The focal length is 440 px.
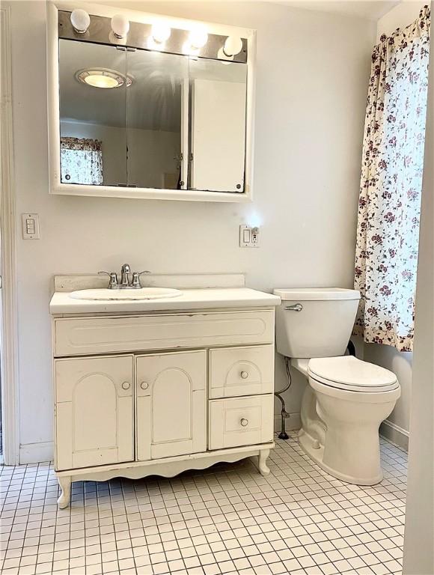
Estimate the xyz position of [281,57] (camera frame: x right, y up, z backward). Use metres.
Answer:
(0.33, 1.16, -2.22)

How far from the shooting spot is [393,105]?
214cm

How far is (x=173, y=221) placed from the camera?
6.99 feet

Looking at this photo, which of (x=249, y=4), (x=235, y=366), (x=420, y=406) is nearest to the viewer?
(x=420, y=406)

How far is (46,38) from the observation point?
189 cm

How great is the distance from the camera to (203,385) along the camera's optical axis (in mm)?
1777

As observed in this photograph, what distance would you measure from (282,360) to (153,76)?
1533mm

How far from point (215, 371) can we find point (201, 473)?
1.64 feet

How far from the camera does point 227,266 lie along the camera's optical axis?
2.23m

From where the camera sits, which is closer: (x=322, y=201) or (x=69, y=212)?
(x=69, y=212)

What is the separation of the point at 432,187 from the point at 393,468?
1.79 metres

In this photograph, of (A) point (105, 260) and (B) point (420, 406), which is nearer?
(B) point (420, 406)

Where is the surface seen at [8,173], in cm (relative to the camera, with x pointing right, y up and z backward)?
(-90, 49, -190)

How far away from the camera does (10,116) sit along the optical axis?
189cm

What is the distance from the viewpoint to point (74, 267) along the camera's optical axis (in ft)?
6.61

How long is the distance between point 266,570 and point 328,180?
1831 mm

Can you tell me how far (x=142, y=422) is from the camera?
1.70 m

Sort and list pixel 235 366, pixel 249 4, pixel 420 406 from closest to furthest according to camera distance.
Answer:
pixel 420 406 < pixel 235 366 < pixel 249 4

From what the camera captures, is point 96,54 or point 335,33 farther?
point 335,33

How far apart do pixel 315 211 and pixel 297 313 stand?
1.93 feet

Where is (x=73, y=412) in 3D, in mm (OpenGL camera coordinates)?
(-529, -460, -1625)

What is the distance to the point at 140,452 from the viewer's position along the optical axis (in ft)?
5.59

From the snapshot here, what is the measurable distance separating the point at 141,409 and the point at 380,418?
992 millimetres
